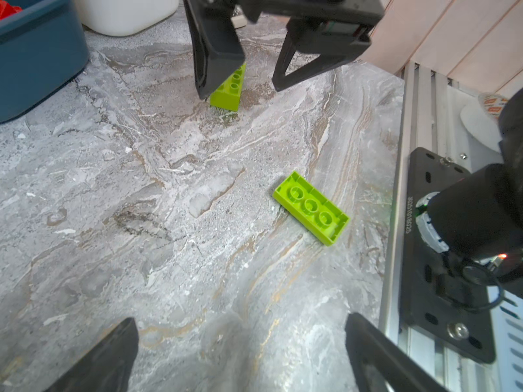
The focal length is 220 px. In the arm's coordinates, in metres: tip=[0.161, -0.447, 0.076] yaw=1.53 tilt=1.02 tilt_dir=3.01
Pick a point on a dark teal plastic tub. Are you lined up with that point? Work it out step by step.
Dark teal plastic tub: at (5, 66)
Going straight down, the gripper lands at: (225, 334)
Offset right in the image ≈ -0.176 m
Offset up in the image ≈ 0.162 m
Image right, in the arm's axes = (cos(yaw), sin(yaw)) = (cos(1.53), sin(1.53)) = (0.041, 0.999)
Image up, in the arm's axes = (-sin(yaw), cos(yaw)) = (-0.999, 0.041)
Move = offset right × image right + offset up × image up = -0.176 × (0.041, 0.999) + 0.162 × (-0.999, 0.041) = (-0.169, -0.169) m
Goal = tip + move = (0.161, -0.447) + (-0.169, -0.169) = (-0.008, -0.616) m
Length of the move = √((-0.169)² + (-0.169)²) = 0.239 m
Lined up (within 0.02 m)? 0.239 ≥ 0.02, so no
